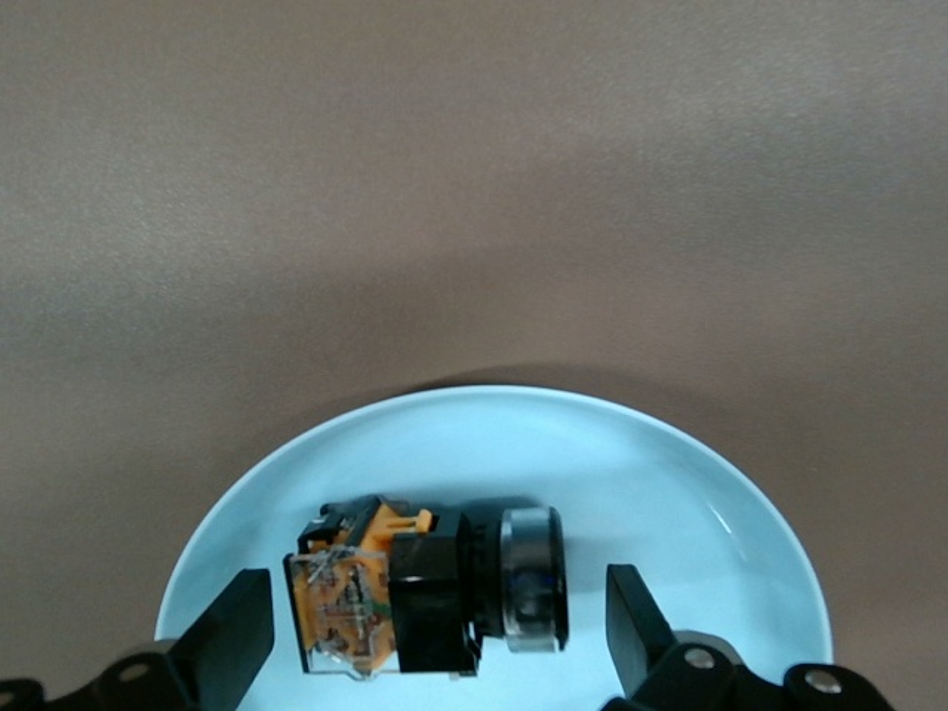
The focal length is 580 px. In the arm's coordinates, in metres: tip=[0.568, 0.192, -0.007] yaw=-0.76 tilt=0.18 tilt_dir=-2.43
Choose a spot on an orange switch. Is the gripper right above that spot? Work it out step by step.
Orange switch: at (431, 599)
Going straight down, the gripper lands at: (442, 579)
Gap right in the image ≈ 0.000 m
Gap up in the image ≈ 0.016 m, ignoring height (the point only appears below the landing spot because of the viewpoint)
Image right, in the arm's axes = (cos(yaw), sin(yaw)) = (cos(-0.76), sin(-0.76)) = (0.725, -0.689)
Image up, in the arm's axes = (-sin(yaw), cos(yaw)) = (0.689, 0.725)
Move = gap right · image right + gap up · image up = 0.000 · (0.725, -0.689) + 0.016 · (0.689, 0.725) = (0.011, 0.012) m
Goal = tip + move = (0.568, 0.192) + (0.011, 0.012) = (0.579, 0.204) m
Length of the move = √(0.011² + 0.012²) = 0.016 m
Lined up (within 0.02 m)? 0.016 < 0.02, so yes
